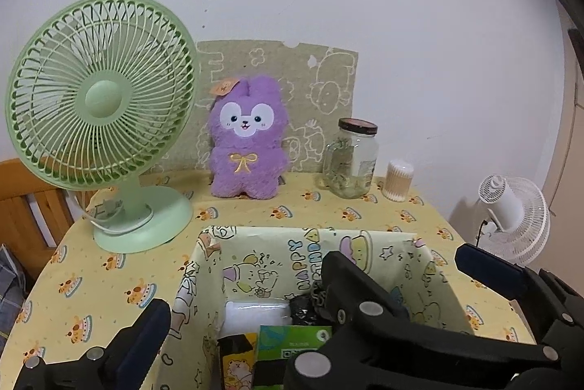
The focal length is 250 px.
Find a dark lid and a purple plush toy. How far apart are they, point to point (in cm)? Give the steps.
Dark lid: pixel (350, 124), depth ≈ 38.2 cm
Purple plush toy: pixel (248, 121), depth ≈ 38.7 cm
Difference across the image ≈ 17.3 cm
Depth difference = 38.7 − 38.2 = 0.5 cm
Distance = √(difference across the image² + depth difference²) = √(17.3² + 0.5²) = 17.3 cm
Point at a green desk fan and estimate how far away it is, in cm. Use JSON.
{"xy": [100, 95], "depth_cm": 16.4}
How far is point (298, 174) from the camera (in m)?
0.529
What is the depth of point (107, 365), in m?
0.064
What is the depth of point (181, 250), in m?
0.329
